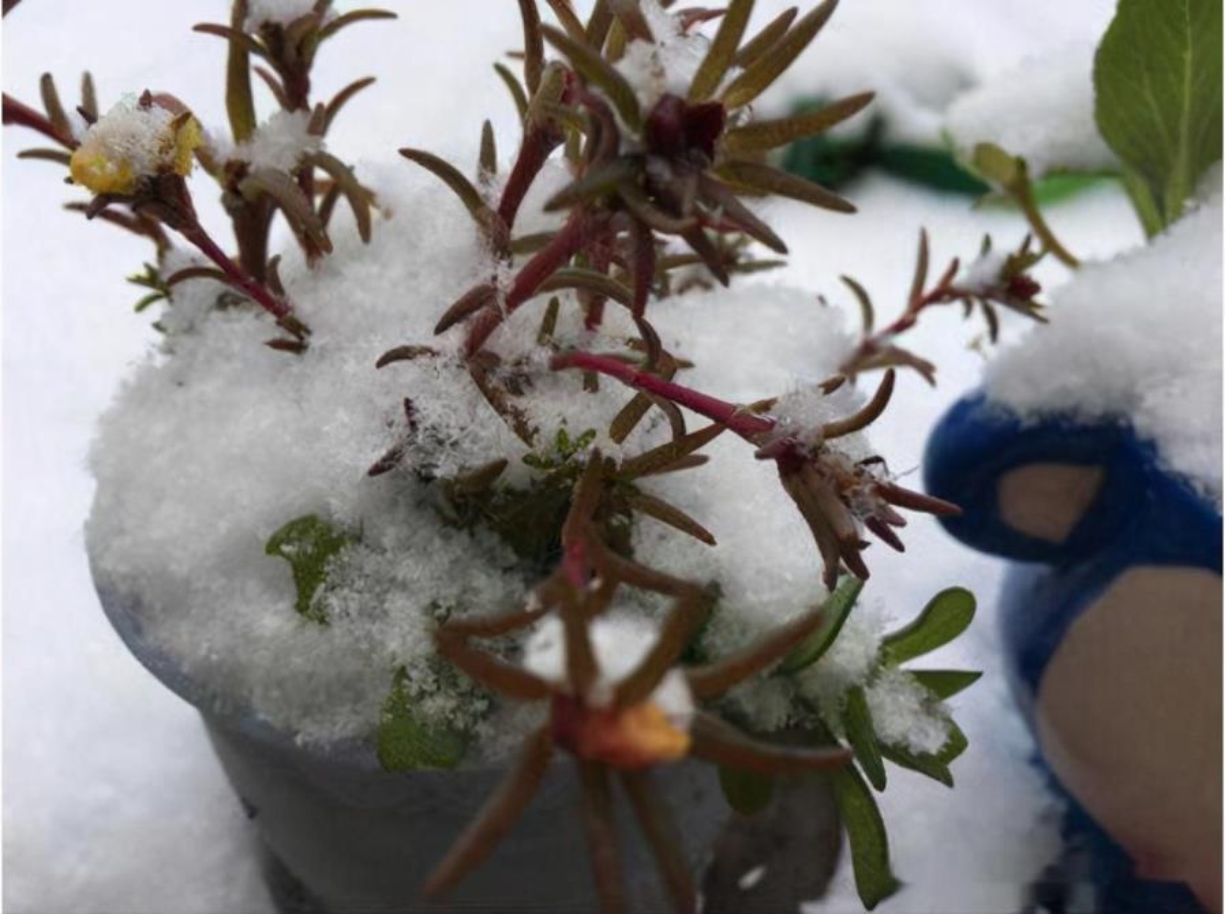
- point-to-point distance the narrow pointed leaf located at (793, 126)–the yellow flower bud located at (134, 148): 11 centimeters
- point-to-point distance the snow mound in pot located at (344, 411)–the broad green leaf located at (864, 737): 11 centimeters
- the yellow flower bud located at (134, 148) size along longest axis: 2 centimeters
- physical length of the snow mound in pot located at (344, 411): 14 centimeters
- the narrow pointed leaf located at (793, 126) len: 2 centimeters
